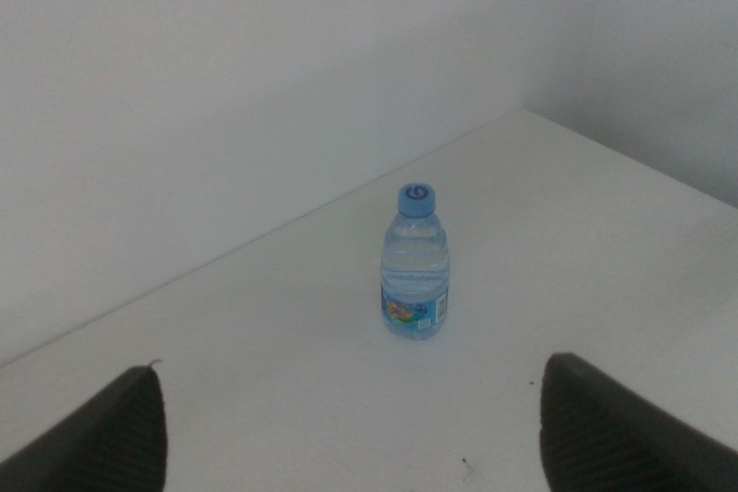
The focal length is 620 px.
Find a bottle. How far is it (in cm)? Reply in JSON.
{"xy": [417, 248], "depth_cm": 51.9}
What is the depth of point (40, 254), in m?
0.590
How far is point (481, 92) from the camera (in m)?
0.845
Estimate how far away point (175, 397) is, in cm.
58.3
